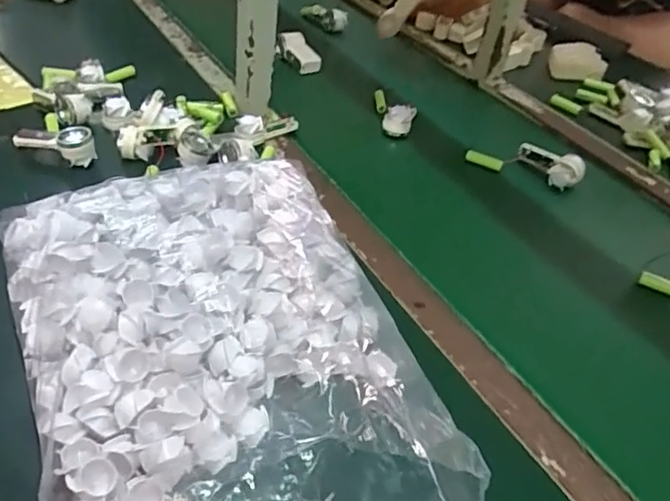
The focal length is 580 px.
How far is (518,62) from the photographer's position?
1.04 metres

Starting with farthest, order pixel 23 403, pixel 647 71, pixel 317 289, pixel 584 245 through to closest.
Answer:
pixel 647 71 → pixel 584 245 → pixel 317 289 → pixel 23 403

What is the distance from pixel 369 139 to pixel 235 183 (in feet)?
1.20

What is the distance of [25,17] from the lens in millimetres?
1067

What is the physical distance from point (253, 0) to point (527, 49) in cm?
57.0

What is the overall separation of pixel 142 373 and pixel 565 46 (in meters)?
0.94

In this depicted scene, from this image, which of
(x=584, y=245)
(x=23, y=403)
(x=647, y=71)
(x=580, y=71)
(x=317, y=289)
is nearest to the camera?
(x=23, y=403)

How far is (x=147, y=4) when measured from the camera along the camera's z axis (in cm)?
108.4

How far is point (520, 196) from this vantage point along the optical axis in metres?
0.78

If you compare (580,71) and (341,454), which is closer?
(341,454)

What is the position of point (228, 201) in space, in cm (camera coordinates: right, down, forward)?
(-9.7, -4.5, 53.0)

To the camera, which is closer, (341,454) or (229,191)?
(341,454)

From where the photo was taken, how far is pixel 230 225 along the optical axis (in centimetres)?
51.8

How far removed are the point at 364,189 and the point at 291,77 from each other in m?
0.24

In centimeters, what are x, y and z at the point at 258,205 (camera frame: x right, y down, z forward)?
(-7.0, -4.1, 52.9)

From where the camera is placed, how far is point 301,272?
503 millimetres

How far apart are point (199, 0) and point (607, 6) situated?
964 mm

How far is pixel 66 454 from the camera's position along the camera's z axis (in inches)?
15.50

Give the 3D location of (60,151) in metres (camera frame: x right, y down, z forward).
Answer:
(-0.310, -0.112, 0.649)

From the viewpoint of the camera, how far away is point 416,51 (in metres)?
1.10

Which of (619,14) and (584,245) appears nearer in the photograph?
(584,245)

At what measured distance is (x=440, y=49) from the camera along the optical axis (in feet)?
3.53

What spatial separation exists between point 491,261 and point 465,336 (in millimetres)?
278
